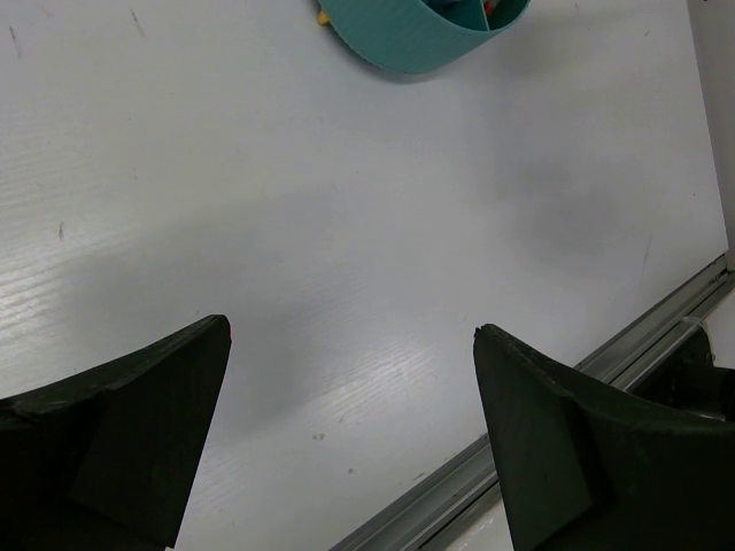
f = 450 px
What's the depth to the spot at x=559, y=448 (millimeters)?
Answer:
~82 millimeters.
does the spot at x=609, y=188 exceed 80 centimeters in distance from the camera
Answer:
No.
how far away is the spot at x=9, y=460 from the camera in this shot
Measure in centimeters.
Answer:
~6 centimeters.
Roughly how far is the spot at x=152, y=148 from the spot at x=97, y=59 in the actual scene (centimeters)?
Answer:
~6 centimeters.
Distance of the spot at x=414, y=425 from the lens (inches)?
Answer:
~15 inches.
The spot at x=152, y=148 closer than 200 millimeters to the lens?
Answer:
No.
